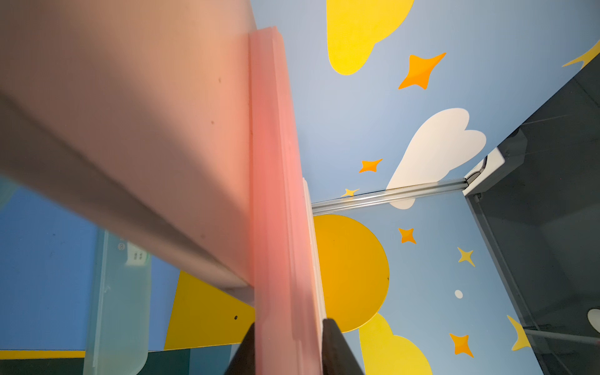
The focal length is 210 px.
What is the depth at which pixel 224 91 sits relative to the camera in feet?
0.265

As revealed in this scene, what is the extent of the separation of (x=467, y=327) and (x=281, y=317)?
771 millimetres

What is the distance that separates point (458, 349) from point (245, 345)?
2.500ft

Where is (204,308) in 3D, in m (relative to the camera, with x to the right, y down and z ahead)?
(-0.165, 0.176, 0.380)

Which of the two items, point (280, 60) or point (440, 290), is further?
point (440, 290)

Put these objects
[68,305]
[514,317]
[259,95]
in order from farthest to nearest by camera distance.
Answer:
[514,317]
[68,305]
[259,95]

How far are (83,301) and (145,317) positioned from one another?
8.4cm

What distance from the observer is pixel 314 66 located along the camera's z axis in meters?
0.318

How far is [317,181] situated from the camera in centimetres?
62.4

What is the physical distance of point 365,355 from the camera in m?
0.609

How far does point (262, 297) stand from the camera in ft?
0.250

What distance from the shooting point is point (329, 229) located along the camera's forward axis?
41.8 cm

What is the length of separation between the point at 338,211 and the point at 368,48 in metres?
0.521

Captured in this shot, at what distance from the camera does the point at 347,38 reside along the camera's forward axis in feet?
0.947

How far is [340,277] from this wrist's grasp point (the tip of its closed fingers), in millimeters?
292

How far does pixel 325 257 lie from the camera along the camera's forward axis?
39.1cm

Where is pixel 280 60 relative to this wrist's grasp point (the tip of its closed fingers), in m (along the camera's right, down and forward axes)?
(-0.009, -0.133, 0.033)

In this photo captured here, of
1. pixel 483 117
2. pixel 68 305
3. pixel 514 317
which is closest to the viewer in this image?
pixel 68 305

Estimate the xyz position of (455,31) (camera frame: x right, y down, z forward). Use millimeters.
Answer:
(222, -225, 292)

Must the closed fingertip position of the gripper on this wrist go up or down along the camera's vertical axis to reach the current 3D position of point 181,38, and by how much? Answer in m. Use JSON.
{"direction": "up", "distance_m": 0.093}

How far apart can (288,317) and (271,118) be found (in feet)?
0.281

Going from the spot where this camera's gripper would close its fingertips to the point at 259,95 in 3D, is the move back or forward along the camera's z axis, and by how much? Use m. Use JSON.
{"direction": "forward", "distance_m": 0.020}

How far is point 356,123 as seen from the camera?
0.431m

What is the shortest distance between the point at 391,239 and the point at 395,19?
58.2cm

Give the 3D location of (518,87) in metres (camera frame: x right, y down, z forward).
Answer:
(0.412, -0.203, 0.389)

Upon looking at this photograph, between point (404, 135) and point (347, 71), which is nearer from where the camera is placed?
point (347, 71)
